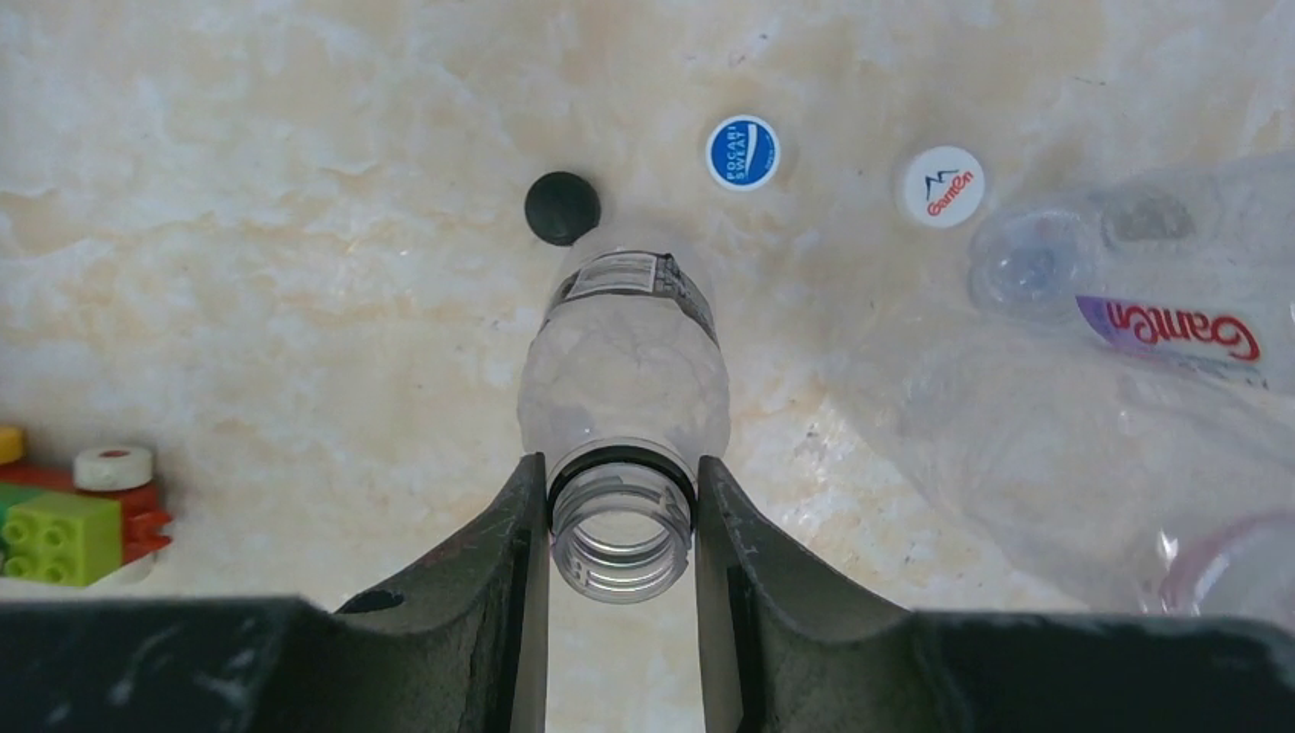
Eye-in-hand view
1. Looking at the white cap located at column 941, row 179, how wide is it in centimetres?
3.3 cm.
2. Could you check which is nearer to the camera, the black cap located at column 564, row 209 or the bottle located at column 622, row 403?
The bottle.
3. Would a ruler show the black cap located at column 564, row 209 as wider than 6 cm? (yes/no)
No.
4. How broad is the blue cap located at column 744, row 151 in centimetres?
2.8 cm.
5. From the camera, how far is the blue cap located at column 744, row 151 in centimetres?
25.5 cm.
